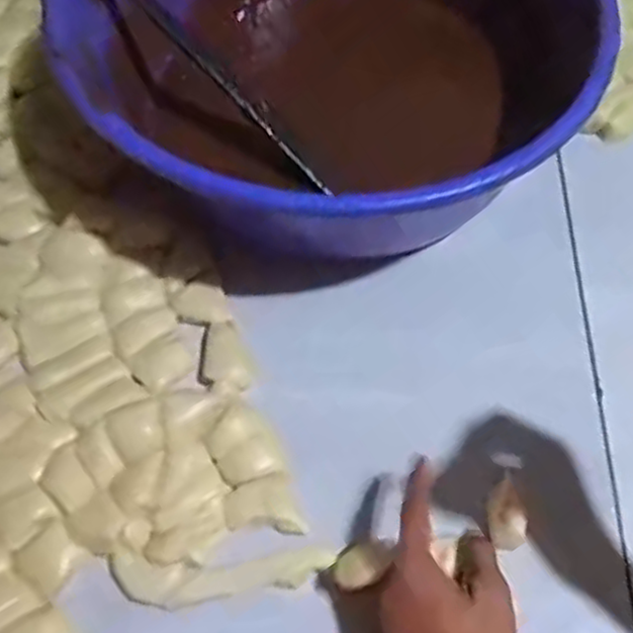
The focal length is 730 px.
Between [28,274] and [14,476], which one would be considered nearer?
[14,476]

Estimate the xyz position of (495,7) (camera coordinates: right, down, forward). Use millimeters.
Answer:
(170, -291, 678)

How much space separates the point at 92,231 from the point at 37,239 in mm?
43

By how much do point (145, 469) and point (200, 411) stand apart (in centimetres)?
5.3

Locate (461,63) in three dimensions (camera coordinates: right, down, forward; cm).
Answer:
(14.4, -25.1, 71.6)

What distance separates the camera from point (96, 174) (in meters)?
0.640

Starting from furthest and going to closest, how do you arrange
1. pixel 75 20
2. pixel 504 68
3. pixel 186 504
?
pixel 504 68 > pixel 75 20 > pixel 186 504

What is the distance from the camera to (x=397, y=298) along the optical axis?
65.3 cm

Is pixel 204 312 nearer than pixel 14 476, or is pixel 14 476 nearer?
pixel 14 476

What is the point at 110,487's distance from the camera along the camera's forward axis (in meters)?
0.504

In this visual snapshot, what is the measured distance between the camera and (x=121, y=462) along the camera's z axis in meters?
0.511

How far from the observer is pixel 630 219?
2.388 feet

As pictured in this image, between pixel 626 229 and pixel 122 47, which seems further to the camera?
pixel 626 229

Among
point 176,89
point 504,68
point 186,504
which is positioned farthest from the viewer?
point 504,68

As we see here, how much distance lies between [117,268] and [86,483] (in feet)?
0.566

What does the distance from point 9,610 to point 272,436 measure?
0.196 meters

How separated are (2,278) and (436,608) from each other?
1.353ft

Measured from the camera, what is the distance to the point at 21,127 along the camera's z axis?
676 millimetres

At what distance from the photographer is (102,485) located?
507 millimetres

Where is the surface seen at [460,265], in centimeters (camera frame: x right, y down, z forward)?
(13.7, -4.8, 68.2)

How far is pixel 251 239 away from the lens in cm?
61.3

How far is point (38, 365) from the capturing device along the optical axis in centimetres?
55.9

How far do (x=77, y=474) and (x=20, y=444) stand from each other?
4.7 centimetres
